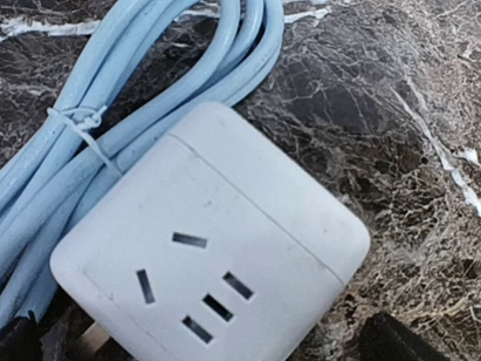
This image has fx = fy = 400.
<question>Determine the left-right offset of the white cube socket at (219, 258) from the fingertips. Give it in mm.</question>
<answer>2 millimeters right.</answer>
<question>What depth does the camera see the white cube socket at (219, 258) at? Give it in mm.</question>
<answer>About 82 millimeters from the camera.</answer>
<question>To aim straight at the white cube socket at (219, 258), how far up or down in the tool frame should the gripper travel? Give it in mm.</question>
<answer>Shift 29 millimeters up to line up.</answer>
